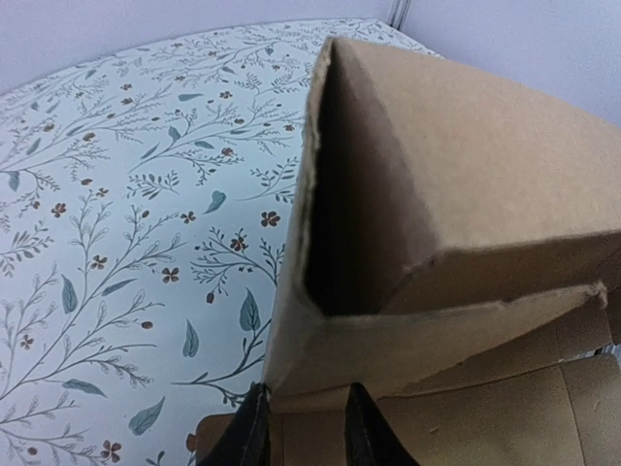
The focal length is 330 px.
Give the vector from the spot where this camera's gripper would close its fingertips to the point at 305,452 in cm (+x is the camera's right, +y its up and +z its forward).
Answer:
(-0.2, -8.5, 7.8)

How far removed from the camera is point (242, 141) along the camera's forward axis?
32.8 cm

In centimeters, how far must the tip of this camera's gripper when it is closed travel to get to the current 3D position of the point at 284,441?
11.3

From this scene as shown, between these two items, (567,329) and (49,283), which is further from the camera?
(567,329)

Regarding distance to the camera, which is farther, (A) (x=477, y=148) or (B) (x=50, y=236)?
(B) (x=50, y=236)

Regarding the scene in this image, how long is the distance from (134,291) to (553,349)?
0.353 m

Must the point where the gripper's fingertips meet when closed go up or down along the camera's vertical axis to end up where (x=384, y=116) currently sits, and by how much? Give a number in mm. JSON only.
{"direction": "up", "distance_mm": 78}

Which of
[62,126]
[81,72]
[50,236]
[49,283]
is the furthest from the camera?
[81,72]

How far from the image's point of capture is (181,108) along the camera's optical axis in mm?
352

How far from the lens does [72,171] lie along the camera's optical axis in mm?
273

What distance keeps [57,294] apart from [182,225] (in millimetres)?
118

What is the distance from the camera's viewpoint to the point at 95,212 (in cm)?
25.0

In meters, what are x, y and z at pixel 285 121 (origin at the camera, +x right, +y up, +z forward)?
(-0.025, 0.120, 0.360)

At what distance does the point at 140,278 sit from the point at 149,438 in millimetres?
115

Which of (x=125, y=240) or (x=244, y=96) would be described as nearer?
(x=125, y=240)

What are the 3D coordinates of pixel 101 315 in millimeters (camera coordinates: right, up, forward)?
(-148, -62, 200)

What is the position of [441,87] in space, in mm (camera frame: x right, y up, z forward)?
(38, 40, 83)

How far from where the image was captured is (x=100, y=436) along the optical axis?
0.498 feet

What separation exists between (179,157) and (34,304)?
19.0 cm

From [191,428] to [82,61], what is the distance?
0.549 m

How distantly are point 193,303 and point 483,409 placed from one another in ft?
0.745

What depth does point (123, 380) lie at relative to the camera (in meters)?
0.178

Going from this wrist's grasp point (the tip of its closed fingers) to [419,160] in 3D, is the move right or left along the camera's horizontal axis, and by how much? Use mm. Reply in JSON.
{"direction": "right", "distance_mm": 22}

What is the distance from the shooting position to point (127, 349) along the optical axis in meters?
0.190

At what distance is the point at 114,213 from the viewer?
0.253 metres

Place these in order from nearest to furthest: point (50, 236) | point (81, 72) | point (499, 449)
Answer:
point (499, 449), point (50, 236), point (81, 72)

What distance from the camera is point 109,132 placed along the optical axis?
0.312 meters
